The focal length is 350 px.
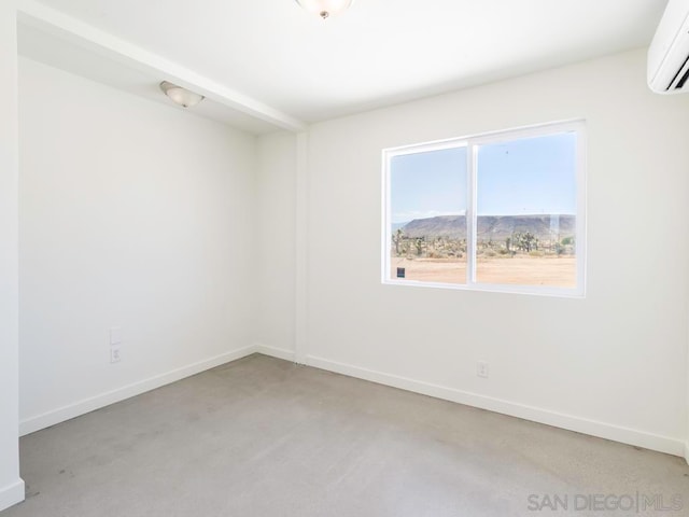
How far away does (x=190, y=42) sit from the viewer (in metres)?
2.19

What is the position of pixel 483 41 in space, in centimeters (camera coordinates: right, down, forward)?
(85, -133, 216)

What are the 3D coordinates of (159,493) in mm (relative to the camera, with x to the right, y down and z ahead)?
(-958, 1221, 1836)

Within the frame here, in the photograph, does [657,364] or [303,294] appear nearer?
[657,364]

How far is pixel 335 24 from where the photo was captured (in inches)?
78.7

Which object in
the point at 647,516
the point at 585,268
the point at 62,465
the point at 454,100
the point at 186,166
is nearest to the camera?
the point at 647,516

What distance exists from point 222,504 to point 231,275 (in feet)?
8.19

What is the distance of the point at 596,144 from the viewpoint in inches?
92.3

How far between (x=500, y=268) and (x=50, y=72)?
142 inches

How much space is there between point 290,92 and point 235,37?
81 cm

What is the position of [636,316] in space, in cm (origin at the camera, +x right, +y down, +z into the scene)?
(186, 37, 225)

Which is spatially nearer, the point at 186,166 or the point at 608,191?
the point at 608,191

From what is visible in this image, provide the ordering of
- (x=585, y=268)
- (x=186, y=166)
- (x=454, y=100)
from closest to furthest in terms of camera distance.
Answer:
(x=585, y=268), (x=454, y=100), (x=186, y=166)

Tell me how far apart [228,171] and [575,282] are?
133 inches

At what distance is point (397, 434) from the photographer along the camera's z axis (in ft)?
7.93

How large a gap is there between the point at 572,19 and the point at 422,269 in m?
1.98

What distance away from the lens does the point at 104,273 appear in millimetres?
2834

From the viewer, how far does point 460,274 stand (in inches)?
119

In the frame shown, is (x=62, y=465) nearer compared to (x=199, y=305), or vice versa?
(x=62, y=465)

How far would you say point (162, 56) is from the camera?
2.35 m

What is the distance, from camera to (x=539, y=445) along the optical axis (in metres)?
2.27

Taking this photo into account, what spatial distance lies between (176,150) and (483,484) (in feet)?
11.6

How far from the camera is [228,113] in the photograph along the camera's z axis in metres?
3.43
